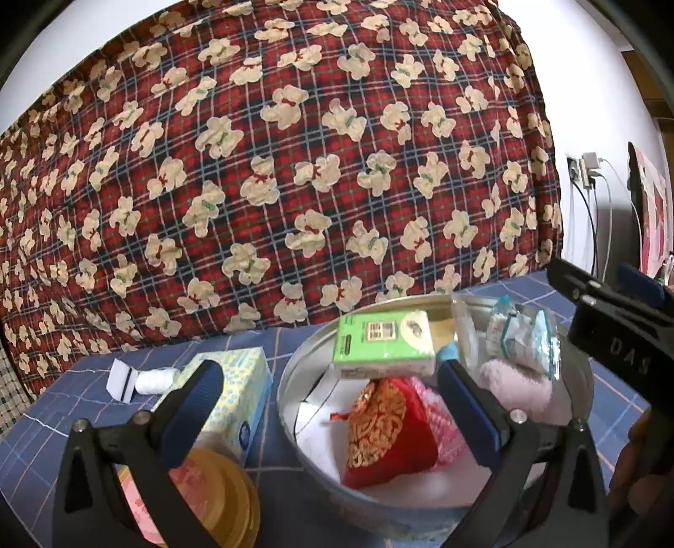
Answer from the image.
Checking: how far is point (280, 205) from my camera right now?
Around 14.6 in.

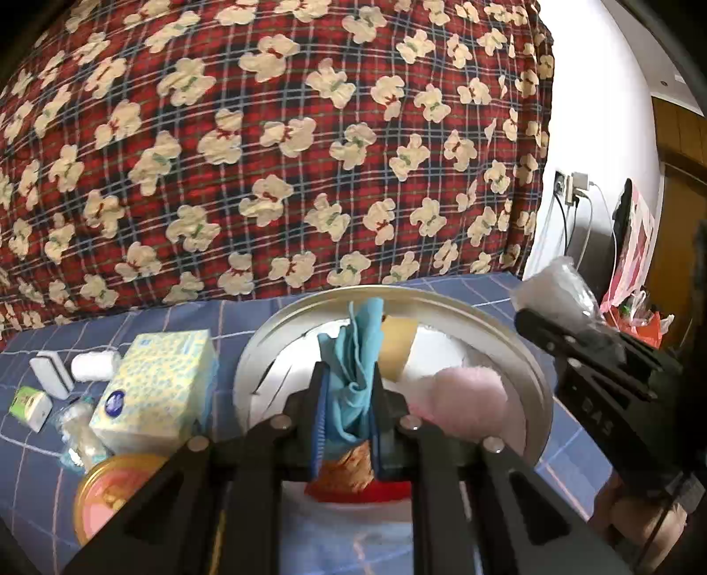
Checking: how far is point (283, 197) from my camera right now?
Around 13.8 in.

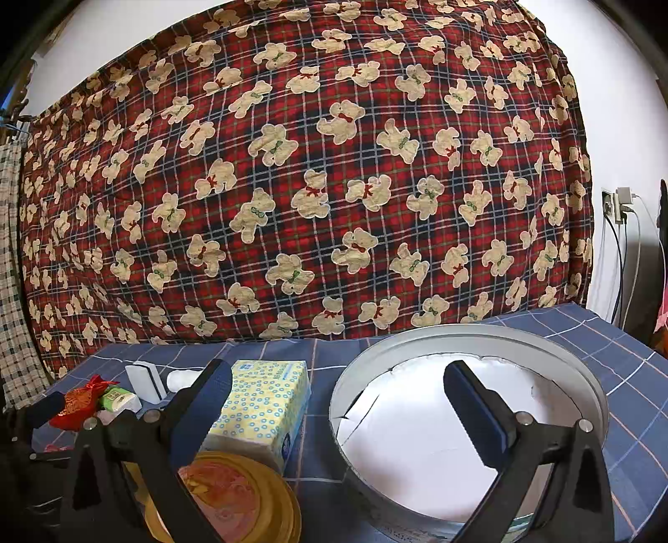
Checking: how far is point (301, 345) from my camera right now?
Around 16.7 in.

